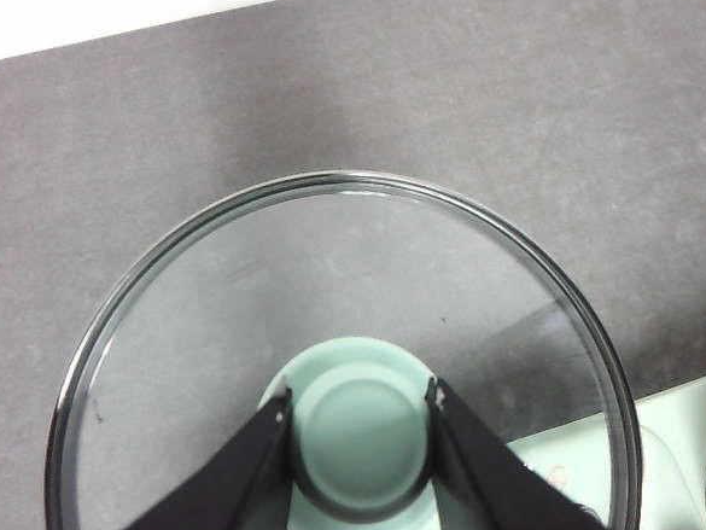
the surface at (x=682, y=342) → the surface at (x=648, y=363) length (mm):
30
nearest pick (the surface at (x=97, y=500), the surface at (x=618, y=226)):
surface at (x=97, y=500)
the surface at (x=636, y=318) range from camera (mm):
382
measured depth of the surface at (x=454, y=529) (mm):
97
